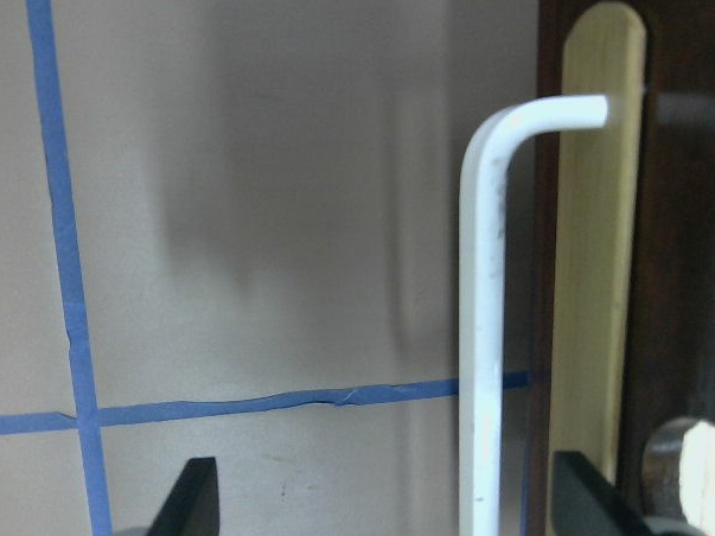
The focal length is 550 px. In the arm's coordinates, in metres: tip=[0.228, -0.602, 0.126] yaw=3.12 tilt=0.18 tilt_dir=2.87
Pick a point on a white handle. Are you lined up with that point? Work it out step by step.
White handle: at (477, 339)
Where the gripper would land: (318, 339)
Error right in the image ≈ 0.019 m
Error up in the image ≈ 0.043 m
Image right, in the arm's axes = (cos(yaw), sin(yaw)) = (cos(3.12), sin(3.12)) = (-1.000, 0.022)
Image up, in the arm's axes = (-sin(yaw), cos(yaw)) = (-0.022, -1.000)
Move = error right × image right + error up × image up = 0.019 × (-1.000, 0.022) + 0.043 × (-0.022, -1.000) = (-0.020, -0.043) m
Target = tip + move = (0.228, -0.602) + (-0.020, -0.043) = (0.208, -0.645) m
Length of the move = √((-0.020)² + (-0.043)²) = 0.047 m
Lined up (within 0.02 m)? 0.047 ≥ 0.02, so no
